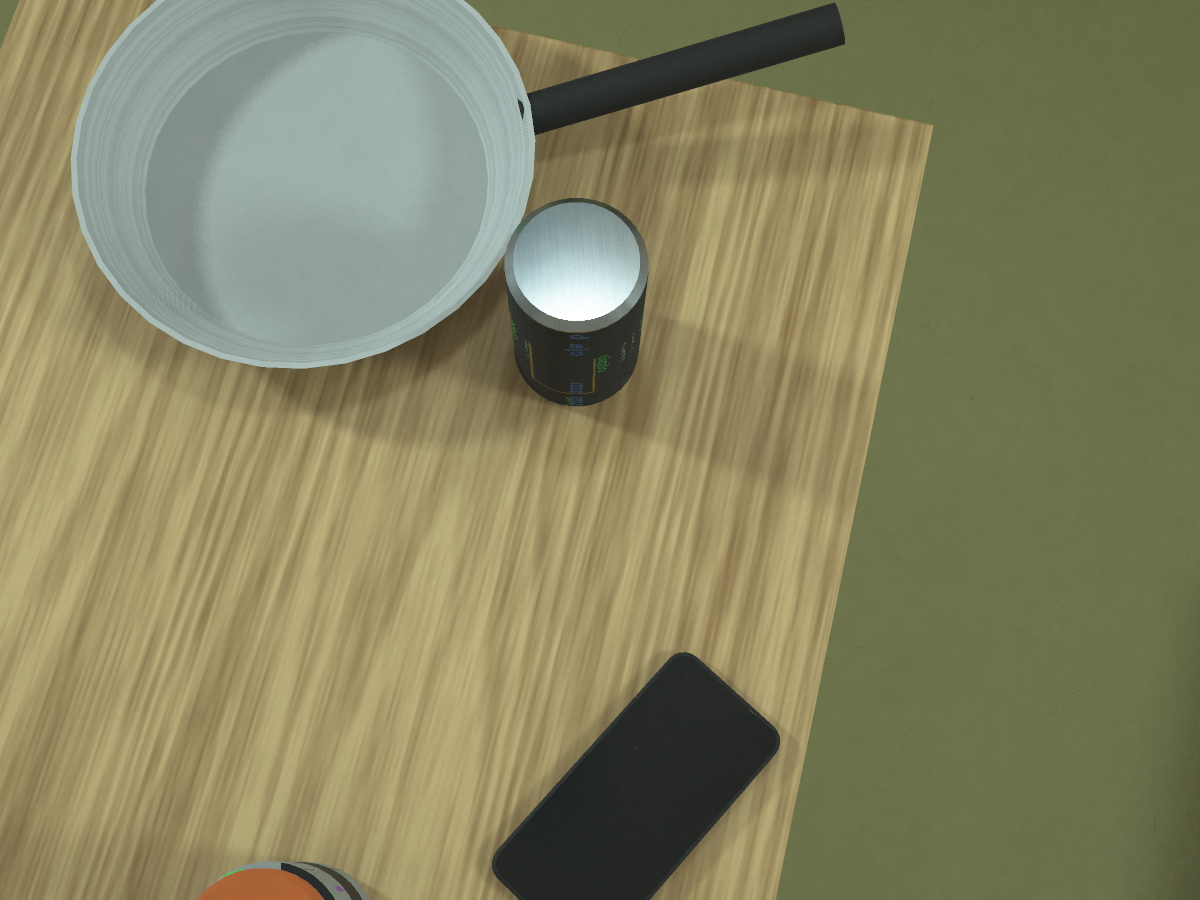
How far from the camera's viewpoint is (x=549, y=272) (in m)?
0.682

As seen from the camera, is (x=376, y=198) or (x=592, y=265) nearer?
(x=592, y=265)

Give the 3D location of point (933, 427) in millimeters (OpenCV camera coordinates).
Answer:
(395, -27, 1783)

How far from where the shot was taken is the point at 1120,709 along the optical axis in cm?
169.8

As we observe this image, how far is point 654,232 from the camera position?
820 millimetres

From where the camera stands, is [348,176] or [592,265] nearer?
[592,265]

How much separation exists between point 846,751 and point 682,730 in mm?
989

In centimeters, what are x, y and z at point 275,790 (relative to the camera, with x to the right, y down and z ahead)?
(-15.9, 16.7, 73.8)

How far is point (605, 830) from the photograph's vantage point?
0.728 metres

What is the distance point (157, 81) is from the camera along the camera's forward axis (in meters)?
0.819

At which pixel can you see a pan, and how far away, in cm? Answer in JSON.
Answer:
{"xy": [336, 162], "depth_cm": 82.4}

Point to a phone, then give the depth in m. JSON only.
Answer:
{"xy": [641, 792], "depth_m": 0.733}

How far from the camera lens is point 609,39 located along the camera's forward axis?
1914 mm

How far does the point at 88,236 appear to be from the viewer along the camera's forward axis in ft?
2.514

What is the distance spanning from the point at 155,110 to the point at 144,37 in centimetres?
3.9

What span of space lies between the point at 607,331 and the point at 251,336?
8.51 inches

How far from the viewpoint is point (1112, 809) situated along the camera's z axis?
1.668 meters

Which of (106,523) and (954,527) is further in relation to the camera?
(954,527)

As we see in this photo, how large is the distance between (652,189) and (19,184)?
1.134 feet
